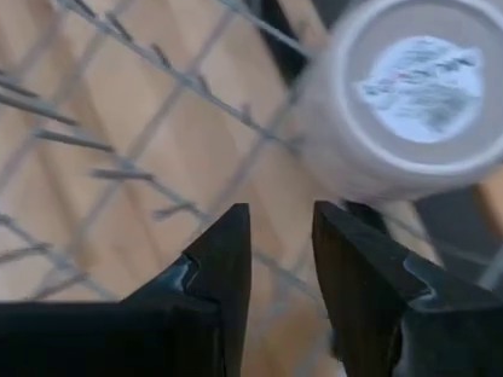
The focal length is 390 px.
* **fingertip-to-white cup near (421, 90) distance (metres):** 0.091
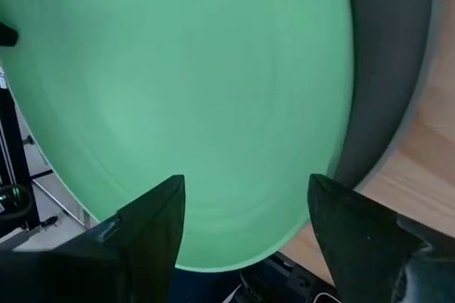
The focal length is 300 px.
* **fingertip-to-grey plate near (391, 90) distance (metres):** 0.079
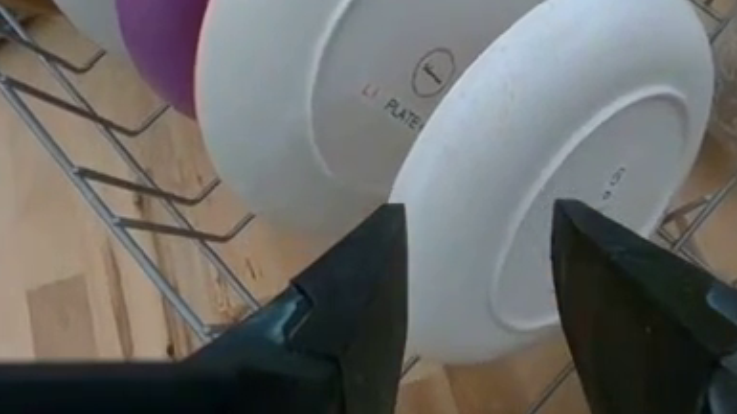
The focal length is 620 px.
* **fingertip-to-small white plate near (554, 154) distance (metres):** 0.116
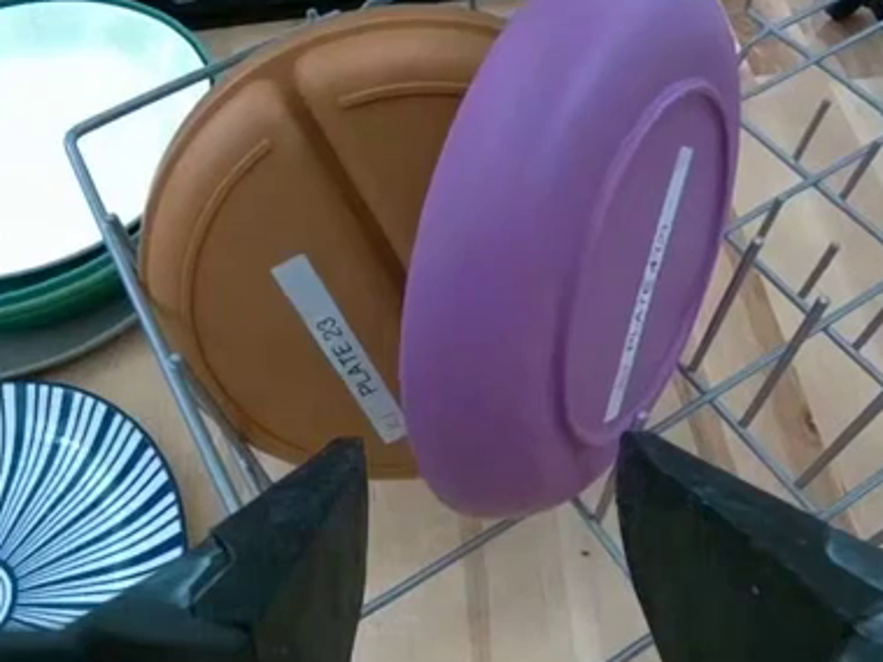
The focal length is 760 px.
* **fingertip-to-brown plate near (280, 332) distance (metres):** 0.153
